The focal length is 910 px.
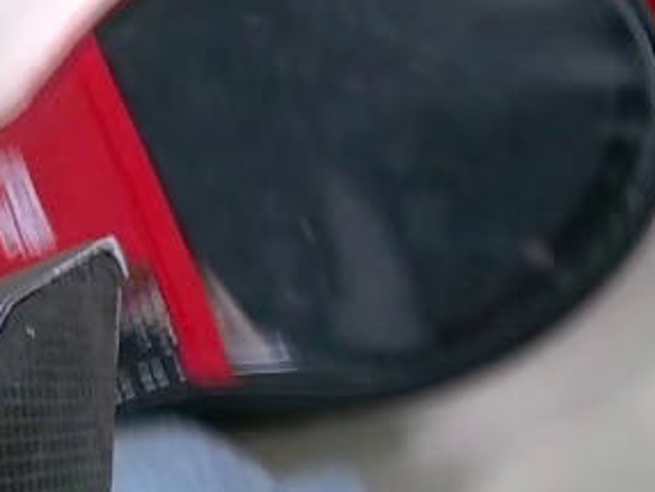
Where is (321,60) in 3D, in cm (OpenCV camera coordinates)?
(-0.2, -5.0, 23.8)

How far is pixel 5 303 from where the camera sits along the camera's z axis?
0.259ft

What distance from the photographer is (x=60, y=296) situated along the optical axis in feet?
0.289

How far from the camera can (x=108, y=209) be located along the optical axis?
23.6cm

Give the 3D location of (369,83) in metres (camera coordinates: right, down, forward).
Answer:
(0.011, -0.042, 0.233)

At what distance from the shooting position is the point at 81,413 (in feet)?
0.295

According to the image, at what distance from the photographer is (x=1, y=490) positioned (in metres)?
0.072

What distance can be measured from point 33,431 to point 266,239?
0.475 feet

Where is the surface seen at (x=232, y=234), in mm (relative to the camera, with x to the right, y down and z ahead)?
(-23, -3, 224)

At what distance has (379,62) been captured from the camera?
23.5 cm

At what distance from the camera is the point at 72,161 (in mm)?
245

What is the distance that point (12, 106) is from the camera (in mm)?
269

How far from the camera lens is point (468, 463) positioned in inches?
8.45
